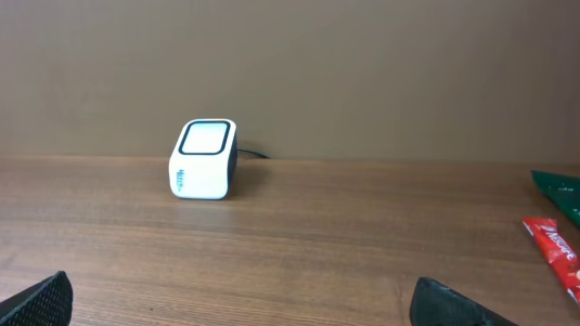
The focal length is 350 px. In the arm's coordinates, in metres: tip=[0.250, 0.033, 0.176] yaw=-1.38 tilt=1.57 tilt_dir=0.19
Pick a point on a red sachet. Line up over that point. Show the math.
Red sachet: at (566, 263)
Going straight down, the gripper lands: below the picture
Offset right in the picture ≈ 0.305 m
Offset up in the picture ≈ 0.201 m
Picture right, in the arm's axes = (cos(yaw), sin(yaw)) = (cos(-1.38), sin(-1.38)) = (0.190, -0.982)
Picture up, in the arm's axes = (-sin(yaw), cos(yaw)) = (0.982, 0.190)
Move = offset right × picture right + offset up × picture up = 0.305 × (0.190, -0.982) + 0.201 × (0.982, 0.190) = (0.255, -0.261) m
New position = tip + move = (0.250, 0.033) + (0.255, -0.261) = (0.505, -0.228) m
Distance to move = √(0.255² + (-0.261)²) = 0.365 m
Already lined up (within 0.02 m)? 0.365 ≥ 0.02, so no
